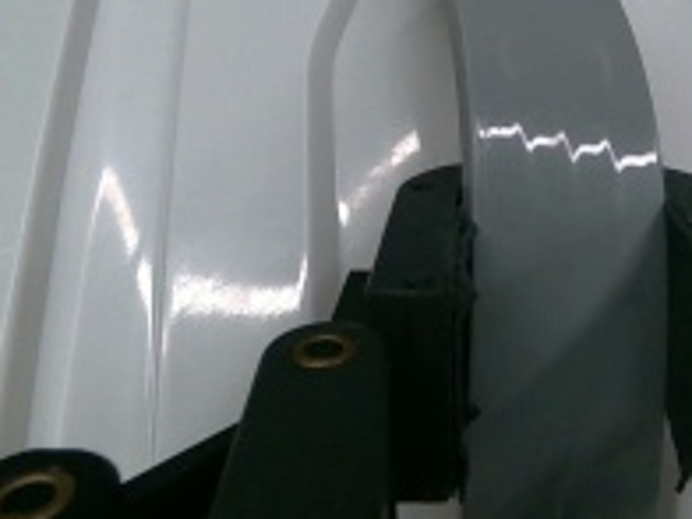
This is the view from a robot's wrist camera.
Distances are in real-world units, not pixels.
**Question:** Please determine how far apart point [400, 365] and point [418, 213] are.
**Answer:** roughly 0.022 metres

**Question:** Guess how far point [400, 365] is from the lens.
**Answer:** Somewhere near 0.080 metres.

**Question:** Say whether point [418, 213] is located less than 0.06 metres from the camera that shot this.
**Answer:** No

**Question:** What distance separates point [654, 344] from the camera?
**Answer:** Point [654, 344] sits about 0.090 metres away.

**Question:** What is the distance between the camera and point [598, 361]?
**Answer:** Looks like 0.091 metres.

